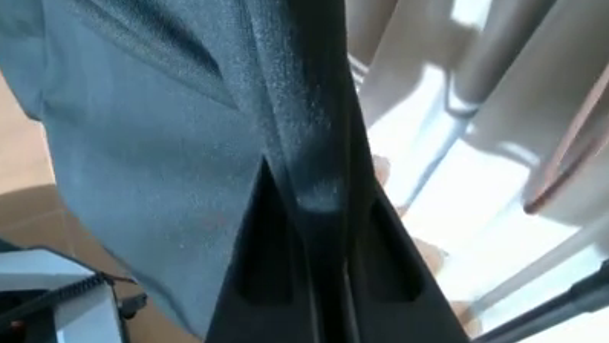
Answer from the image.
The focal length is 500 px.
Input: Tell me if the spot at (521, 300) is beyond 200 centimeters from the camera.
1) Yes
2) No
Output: 2)
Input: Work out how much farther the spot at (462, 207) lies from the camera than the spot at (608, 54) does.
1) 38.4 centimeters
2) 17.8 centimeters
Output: 1)
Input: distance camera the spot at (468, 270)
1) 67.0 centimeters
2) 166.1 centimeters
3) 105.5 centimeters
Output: 3)
